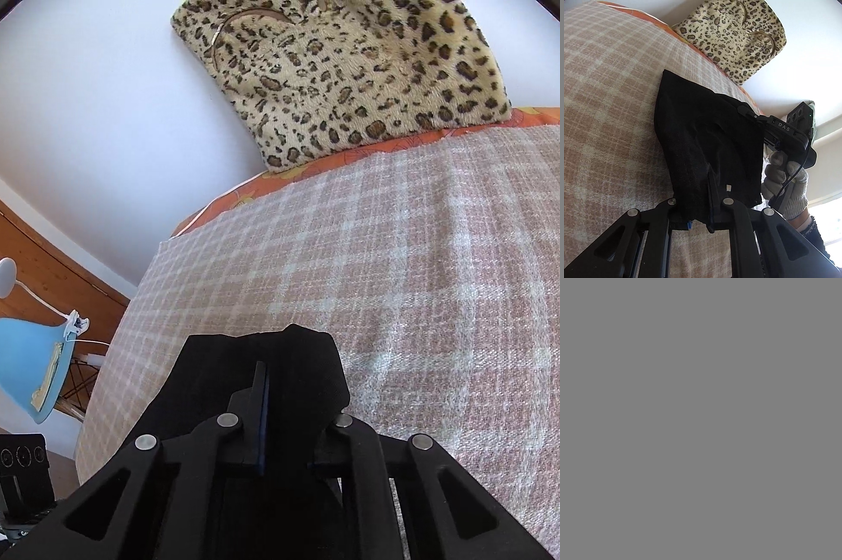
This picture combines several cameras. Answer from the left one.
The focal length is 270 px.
Input: what's the real distance the spot at (223, 459) to the spot at (303, 88)
(in cm)
Output: approx. 37.4cm
Input: Estimate the distance from the camera to the spot at (303, 88). (in cm)
Output: approx. 27.9cm
Input: So how much further back is the spot at (300, 119) than the spot at (343, 471), then in cm?
Output: approx. 25.3cm
Input: Please report the distance between the lens and the spot at (265, 137). (in cm)
Output: approx. 35.4cm
Input: Compute the depth of the spot at (223, 459) in camera coordinates. (in cm)
Output: approx. 6.2cm
Input: Depth to the spot at (109, 390), please. (in cm)
Output: approx. 35.7cm
